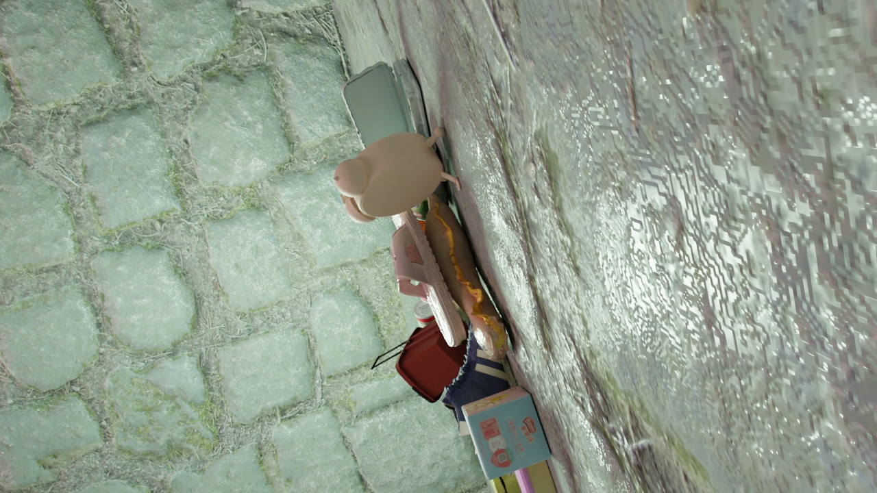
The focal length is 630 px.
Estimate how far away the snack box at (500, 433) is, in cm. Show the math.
Opposite edges: (493, 394), (519, 469)
Real span ≈ 11.1 cm
Apparent span = sqrt((519 - 493)^2 + (469 - 394)^2) = 79 px
Depth = focal length * real span / apparent span = 630 * 11.1 / 79 = 88.5 cm
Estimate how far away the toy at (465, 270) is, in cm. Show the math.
Opposite edges: (429, 196), (497, 359)
Real span ≈ 25.9 cm
Apparent span = sqrt((497 - 429)^2 + (359 - 196)^2) = 177 px
Depth = focal length * real span / apparent span = 630 * 25.9 / 177 = 92.2 cm
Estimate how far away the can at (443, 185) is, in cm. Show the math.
Opposite edges: (442, 155), (419, 222)
Real span ≈ 11.2 cm
Apparent span = sqrt((442 - 419)^2 + (222 - 155)^2) = 71 px
Depth = focal length * real span / apparent span = 630 * 11.2 / 71 = 99.4 cm
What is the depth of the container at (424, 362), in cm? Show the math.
Opposite edges: (378, 355), (442, 392)
Real span ≈ 15.1 cm
Apparent span = sqrt((442 - 378)^2 + (392 - 355)^2) = 74 px
Depth = focal length * real span / apparent span = 630 * 15.1 / 74 = 128.6 cm
